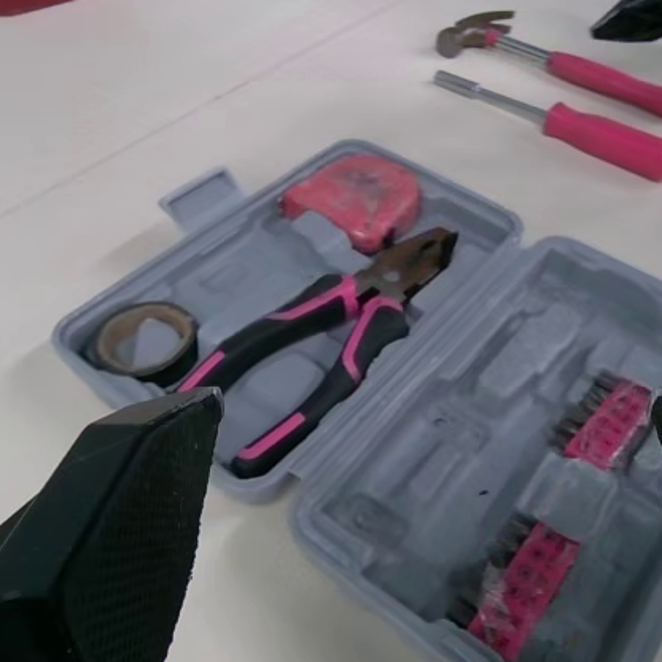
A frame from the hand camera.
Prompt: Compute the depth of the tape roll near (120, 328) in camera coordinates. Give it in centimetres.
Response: Depth: 26.7 cm.

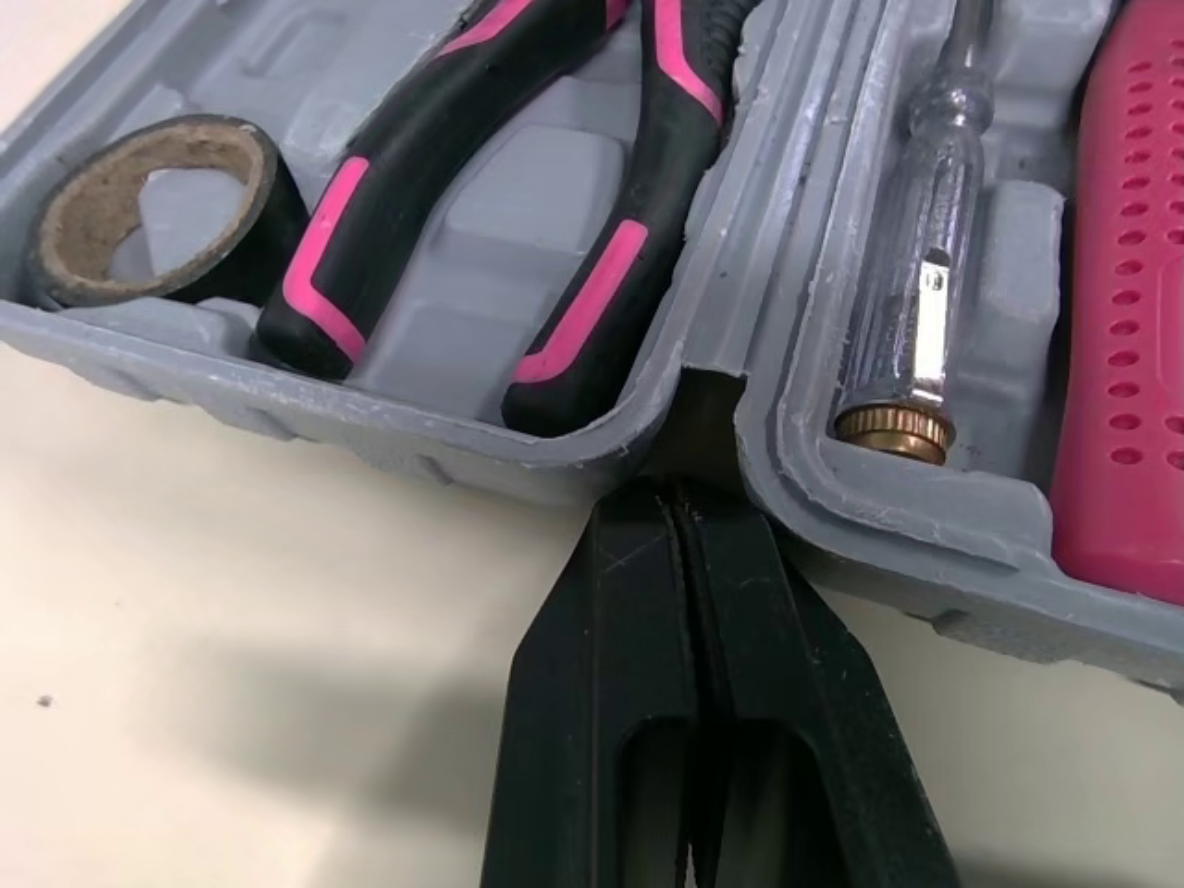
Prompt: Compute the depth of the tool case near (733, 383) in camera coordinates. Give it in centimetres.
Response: Depth: 8.1 cm.

